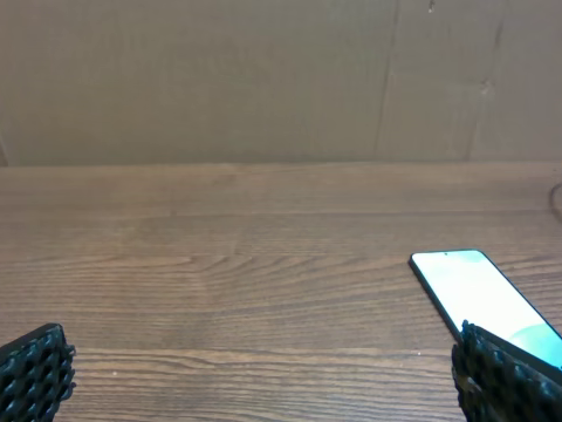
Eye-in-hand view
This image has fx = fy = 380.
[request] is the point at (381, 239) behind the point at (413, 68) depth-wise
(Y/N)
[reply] N
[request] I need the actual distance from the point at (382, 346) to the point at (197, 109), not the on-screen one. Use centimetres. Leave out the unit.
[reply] 44.3
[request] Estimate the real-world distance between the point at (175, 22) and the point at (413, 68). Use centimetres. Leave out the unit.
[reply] 34.9
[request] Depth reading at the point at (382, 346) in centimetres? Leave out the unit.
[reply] 30.4
